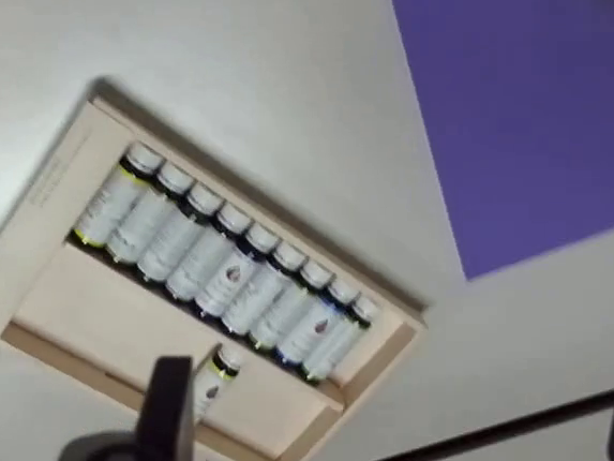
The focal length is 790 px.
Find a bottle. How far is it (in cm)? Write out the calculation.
Location: (125, 183)
Edge pixels: (84, 244), (150, 150)
Apparent size = sqrt((150 - 84)^2 + (244 - 150)^2) = 115 px
Physical size ≈ 7.6 cm
Depth = focal length * physical size / apparent size = 790 * 7.6 / 115 = 52.2 cm
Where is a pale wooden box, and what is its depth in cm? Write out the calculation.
Location: (45, 301)
Edge pixels: (21, 200), (354, 409)
Apparent size = sqrt((354 - 21)^2 + (409 - 200)^2) = 393 px
Physical size ≈ 28.1 cm
Depth = focal length * physical size / apparent size = 790 * 28.1 / 393 = 56.5 cm
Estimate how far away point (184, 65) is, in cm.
49.0
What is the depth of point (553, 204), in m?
0.560
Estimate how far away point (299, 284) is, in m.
0.543
